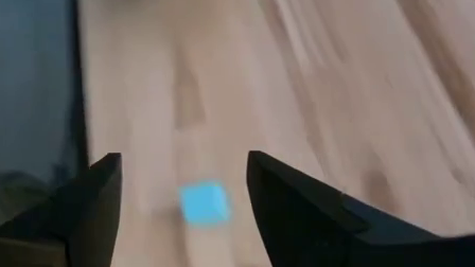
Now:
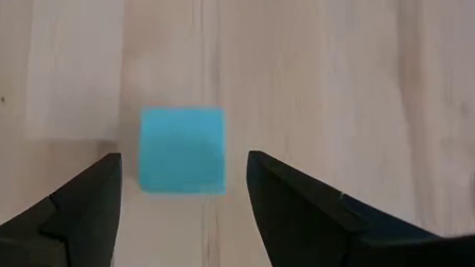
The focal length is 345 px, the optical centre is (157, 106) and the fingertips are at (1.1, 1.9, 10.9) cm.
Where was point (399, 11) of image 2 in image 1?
[302, 114]
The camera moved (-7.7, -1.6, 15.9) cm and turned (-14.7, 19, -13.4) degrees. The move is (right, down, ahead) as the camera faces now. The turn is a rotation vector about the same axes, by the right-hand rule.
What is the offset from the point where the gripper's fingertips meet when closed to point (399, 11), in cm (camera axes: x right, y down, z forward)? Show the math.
In image 1: (302, 114)
Lens distortion: small
Without the rotation = (302, 114) rotated by (14.7, -19, 13.4) degrees = (186, 46)
Disparity in x = 186 - 399 = -213 px
Pixels from centre = 186 - 157 = 29 px
Depth = (focal length · move right - pixels from centre · move ahead) / disparity = (345 · (-7.7) - 29 · 15.9) / (-213) = (-2656.5 - 461.1) / (-213) = -3117.6 / (-213) = 14.6 cm
Right of the camera ≈ 10.4 cm
Down from the camera ≈ -4.1 cm
Offset = (right, down, depth) - fingertips = (10.4, -4.1, 14.6) - (1.1, 1.9, 10.9) = (9.3, -6.0, 3.7) cm
Between the fingers? no
